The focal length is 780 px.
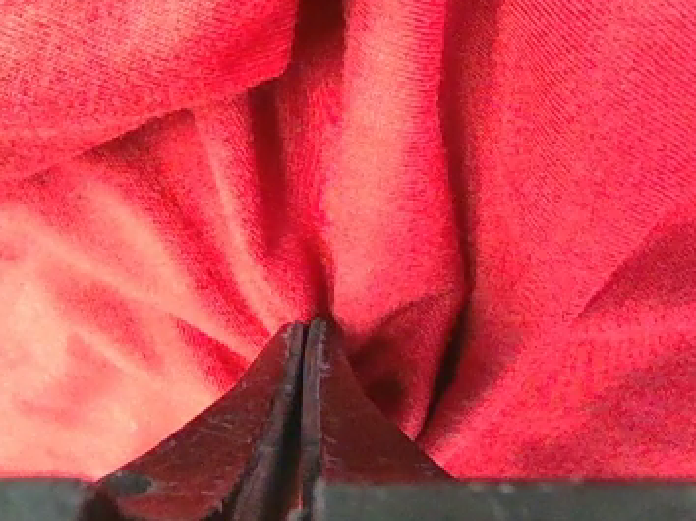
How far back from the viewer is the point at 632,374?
0.137 meters

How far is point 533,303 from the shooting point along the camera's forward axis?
0.423ft

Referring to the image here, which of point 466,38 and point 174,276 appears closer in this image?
point 466,38

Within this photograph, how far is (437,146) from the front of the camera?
118mm

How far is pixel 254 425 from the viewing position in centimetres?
9.4

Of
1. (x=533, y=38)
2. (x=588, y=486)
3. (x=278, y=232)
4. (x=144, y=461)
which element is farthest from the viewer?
(x=278, y=232)

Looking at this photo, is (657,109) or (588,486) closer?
(588,486)

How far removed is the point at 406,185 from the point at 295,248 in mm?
27

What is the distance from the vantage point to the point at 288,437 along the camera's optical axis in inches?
3.56

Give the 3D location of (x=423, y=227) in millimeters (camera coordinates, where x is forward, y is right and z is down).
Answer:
(123, 12, -5)

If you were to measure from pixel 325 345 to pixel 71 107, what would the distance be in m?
0.057

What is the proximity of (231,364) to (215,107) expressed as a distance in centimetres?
6.3

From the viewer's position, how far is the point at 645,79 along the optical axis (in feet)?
0.349

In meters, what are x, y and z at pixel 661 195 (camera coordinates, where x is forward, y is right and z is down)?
(0.115, 0.047, -0.010)

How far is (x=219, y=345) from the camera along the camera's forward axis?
0.162 meters

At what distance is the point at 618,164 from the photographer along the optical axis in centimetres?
11.3

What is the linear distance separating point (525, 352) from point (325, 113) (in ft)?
0.175

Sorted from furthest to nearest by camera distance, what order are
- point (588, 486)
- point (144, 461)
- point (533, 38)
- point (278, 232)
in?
point (278, 232) > point (533, 38) > point (144, 461) > point (588, 486)

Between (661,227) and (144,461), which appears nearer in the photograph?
(144,461)

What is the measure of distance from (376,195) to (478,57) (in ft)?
0.085

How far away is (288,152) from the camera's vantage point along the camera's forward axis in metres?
0.129

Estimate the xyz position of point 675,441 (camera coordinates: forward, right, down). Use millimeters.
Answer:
(143, 60, 33)
